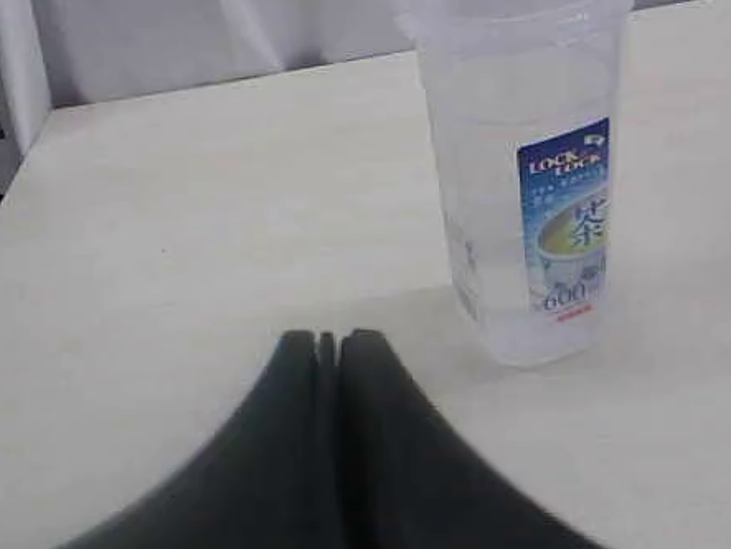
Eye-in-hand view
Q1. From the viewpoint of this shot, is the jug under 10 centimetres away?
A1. no

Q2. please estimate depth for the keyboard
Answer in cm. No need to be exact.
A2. not in frame

